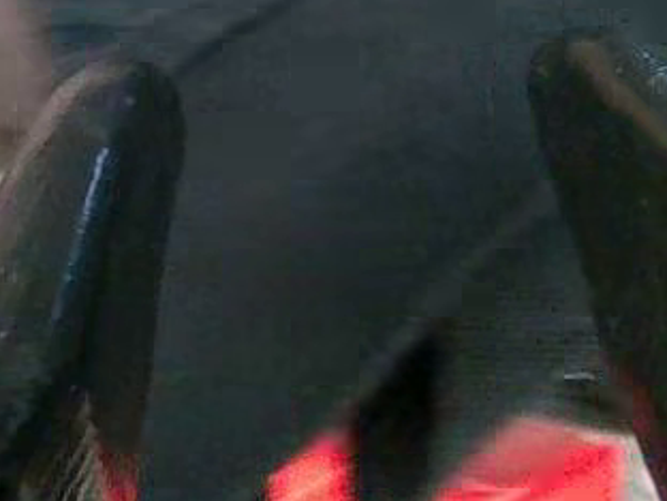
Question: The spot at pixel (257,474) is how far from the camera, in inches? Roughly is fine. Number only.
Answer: 6

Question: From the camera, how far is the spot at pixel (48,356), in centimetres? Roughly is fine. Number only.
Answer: 6

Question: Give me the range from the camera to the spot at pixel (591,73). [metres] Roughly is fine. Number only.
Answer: 0.09

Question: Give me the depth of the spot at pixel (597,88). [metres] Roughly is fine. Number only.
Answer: 0.09

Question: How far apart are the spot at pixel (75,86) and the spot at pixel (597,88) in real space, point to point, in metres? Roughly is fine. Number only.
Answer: 0.05

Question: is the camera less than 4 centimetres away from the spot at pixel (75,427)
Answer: no

